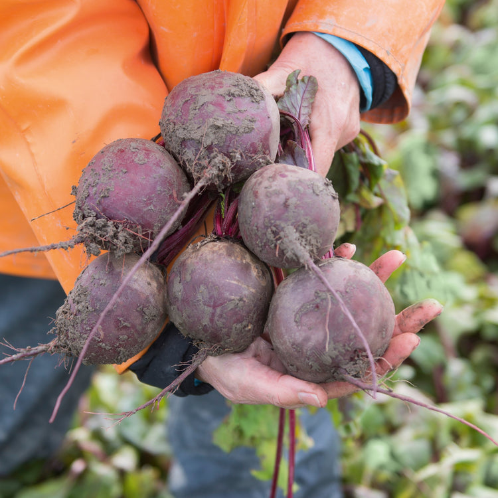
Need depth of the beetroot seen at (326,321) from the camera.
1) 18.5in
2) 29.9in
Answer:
1) 18.5in
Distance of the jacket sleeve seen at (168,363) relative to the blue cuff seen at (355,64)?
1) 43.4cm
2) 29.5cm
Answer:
2) 29.5cm
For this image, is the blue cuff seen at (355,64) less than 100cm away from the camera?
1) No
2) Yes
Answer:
2) Yes
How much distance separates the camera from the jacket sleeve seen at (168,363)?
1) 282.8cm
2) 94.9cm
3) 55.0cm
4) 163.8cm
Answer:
3) 55.0cm
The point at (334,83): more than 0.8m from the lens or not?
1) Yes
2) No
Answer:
2) No
